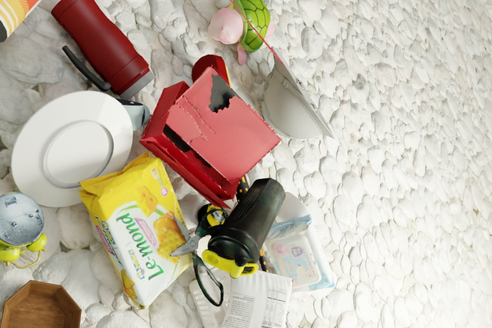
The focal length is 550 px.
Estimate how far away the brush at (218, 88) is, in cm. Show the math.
Opposite edges: (202, 56), (225, 108)
True size across the view: about 12.0 cm
Apparent size = sqrt((225 - 202)^2 + (108 - 56)^2) = 57 px
Distance from the camera = focal length * true size / apparent size = 550 * 12.0 / 57 = 115.8 cm
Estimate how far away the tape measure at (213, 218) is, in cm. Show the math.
Opposite edges: (209, 203), (209, 234)
True size across the view: about 6.3 cm
Apparent size = 234 - 203 = 31 px
Distance from the camera = focal length * true size / apparent size = 550 * 6.3 / 31 = 111.8 cm
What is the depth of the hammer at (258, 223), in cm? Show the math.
Opposite edges: (275, 179), (238, 265)
True size across the view: about 19.5 cm
Apparent size = sqrt((275 - 238)^2 + (265 - 179)^2) = 94 px
Distance from the camera = focal length * true size / apparent size = 550 * 19.5 / 94 = 114.1 cm
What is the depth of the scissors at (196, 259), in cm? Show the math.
Opposite edges: (199, 215), (220, 306)
True size across the view: about 17.2 cm
Apparent size = sqrt((220 - 199)^2 + (306 - 215)^2) = 93 px
Distance from the camera = focal length * true size / apparent size = 550 * 17.2 / 93 = 101.7 cm
